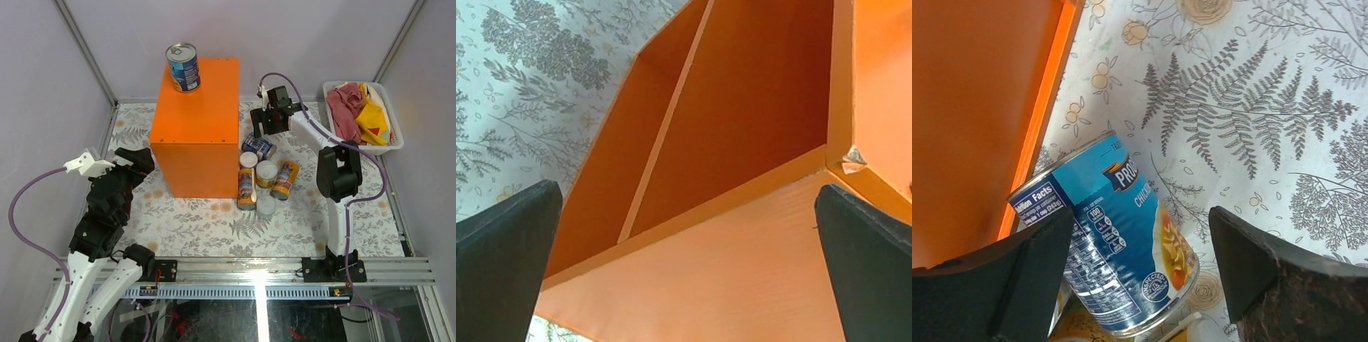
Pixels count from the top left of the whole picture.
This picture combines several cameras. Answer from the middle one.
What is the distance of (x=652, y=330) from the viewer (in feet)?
1.165

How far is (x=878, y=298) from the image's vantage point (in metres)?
0.097

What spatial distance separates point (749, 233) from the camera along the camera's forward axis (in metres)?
0.200

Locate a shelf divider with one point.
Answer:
(669, 108)

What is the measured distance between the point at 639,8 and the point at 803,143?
0.347 meters

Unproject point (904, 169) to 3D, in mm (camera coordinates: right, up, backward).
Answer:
(82, 1, -165)

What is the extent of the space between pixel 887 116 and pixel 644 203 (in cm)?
15.8

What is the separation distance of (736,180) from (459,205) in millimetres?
246

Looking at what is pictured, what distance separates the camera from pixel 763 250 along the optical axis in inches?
8.19

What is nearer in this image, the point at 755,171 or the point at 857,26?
the point at 857,26

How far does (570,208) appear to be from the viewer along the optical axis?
0.444 m

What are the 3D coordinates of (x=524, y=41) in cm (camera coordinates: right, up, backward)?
(-18.0, 14.7, -49.9)

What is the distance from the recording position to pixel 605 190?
1.557 ft

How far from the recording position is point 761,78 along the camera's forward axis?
0.418 metres

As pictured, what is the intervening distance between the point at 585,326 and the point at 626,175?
16.2 centimetres

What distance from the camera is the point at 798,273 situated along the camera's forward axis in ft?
0.712

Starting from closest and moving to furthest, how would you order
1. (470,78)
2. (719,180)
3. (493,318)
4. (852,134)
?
(493,318) < (852,134) < (719,180) < (470,78)

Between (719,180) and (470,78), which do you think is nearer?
(719,180)
